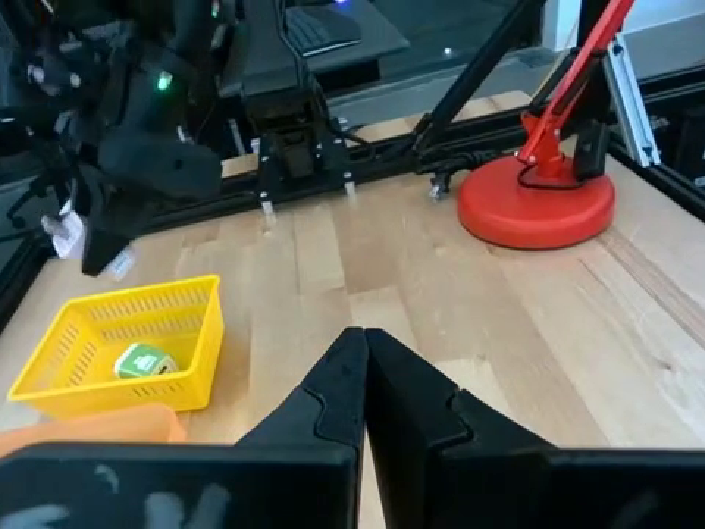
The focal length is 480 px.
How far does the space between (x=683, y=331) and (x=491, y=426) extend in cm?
36.7

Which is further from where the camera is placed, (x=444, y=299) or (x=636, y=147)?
(x=636, y=147)

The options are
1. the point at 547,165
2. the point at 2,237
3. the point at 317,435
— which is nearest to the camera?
the point at 317,435

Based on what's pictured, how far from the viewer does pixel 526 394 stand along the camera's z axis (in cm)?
33.5

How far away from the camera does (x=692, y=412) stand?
307 mm

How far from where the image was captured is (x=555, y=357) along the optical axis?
354mm

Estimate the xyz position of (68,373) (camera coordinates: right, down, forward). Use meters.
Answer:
(-0.242, 0.093, 0.386)

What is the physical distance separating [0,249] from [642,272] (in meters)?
2.984

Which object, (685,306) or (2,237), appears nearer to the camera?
(685,306)

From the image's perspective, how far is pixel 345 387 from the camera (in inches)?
2.93

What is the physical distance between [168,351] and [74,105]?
22.8 centimetres

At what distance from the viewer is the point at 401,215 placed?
1.760 ft

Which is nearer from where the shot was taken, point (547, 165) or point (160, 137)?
point (160, 137)

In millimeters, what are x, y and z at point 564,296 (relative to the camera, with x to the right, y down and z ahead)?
(174, 26, 402)

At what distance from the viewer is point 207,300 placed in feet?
1.351

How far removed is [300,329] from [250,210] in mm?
240

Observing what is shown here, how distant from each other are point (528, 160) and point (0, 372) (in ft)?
1.811

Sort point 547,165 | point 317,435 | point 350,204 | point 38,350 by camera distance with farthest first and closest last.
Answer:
1. point 350,204
2. point 547,165
3. point 38,350
4. point 317,435

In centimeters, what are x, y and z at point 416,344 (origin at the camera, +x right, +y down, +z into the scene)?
(5.1, 6.4, 38.5)

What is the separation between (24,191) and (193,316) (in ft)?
10.783

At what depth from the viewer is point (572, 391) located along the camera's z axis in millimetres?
331

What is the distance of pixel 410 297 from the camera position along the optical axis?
0.430 meters

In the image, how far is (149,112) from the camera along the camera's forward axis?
263 millimetres
